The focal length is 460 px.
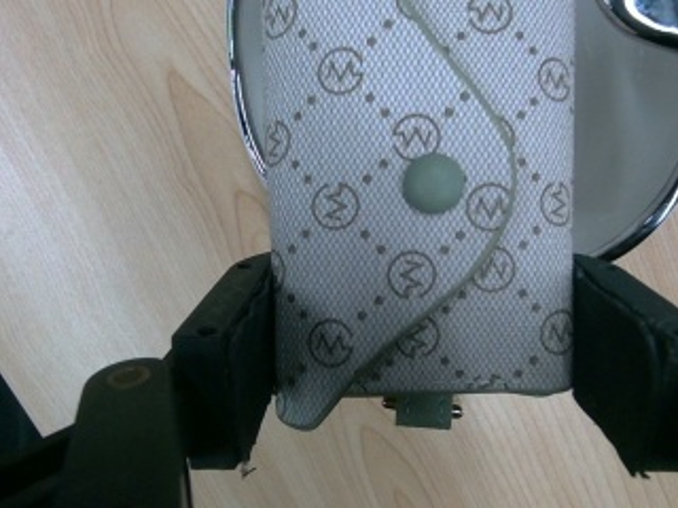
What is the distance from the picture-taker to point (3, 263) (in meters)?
0.212

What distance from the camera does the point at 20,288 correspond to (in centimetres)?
21.3

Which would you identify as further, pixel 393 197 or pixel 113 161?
pixel 113 161

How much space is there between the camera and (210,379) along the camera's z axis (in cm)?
6.9

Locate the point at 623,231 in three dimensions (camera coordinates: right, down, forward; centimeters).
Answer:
(7.2, -0.6, 11.0)

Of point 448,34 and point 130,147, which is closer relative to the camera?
point 448,34

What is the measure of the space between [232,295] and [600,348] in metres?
0.064

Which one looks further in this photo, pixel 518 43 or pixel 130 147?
pixel 130 147

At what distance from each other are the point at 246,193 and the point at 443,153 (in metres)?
0.142

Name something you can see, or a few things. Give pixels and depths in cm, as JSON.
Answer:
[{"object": "small grey patterned pouch", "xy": [420, 212], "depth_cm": 8.0}]

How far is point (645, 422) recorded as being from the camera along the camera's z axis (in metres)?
0.065

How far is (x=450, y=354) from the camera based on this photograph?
83 millimetres

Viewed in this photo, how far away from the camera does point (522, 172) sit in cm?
7.8

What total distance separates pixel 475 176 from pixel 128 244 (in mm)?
176

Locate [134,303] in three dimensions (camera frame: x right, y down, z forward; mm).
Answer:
(-91, 22, 214)

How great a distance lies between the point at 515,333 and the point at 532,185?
27mm

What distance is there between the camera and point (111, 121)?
0.203m

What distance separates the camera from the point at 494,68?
0.251 feet
